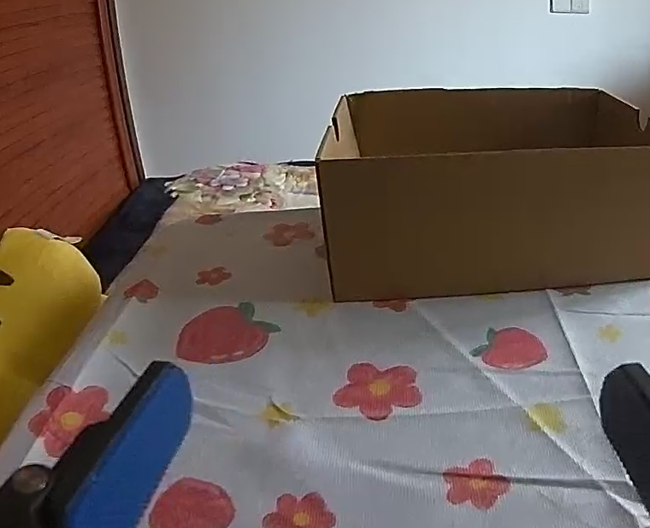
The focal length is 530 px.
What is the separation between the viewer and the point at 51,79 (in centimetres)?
89.0

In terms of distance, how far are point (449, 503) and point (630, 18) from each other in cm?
220.8

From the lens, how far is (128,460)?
0.293ft

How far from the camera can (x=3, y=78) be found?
743mm

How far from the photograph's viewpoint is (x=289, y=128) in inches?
85.15

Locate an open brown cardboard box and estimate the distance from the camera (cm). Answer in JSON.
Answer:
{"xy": [505, 217], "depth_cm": 36.9}

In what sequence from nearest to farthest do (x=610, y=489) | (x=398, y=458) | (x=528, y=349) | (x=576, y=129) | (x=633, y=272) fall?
1. (x=610, y=489)
2. (x=398, y=458)
3. (x=528, y=349)
4. (x=633, y=272)
5. (x=576, y=129)

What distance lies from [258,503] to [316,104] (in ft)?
6.551

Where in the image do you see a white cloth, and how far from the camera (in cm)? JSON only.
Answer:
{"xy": [403, 473], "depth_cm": 26.6}

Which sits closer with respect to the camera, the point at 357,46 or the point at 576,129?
the point at 576,129

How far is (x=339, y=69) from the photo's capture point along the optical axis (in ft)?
6.595

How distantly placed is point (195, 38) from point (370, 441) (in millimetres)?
2074

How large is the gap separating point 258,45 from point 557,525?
2079 millimetres

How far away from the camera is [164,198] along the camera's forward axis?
3.944 feet

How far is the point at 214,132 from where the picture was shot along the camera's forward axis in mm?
2203

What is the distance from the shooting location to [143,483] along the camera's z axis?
0.093 metres

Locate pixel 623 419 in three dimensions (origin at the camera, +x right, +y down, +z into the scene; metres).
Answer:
(0.060, 0.034, 0.092)

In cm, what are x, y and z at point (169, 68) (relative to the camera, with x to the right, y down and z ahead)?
(-68.5, -81.4, 207.5)

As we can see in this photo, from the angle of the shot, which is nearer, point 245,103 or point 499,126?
point 499,126
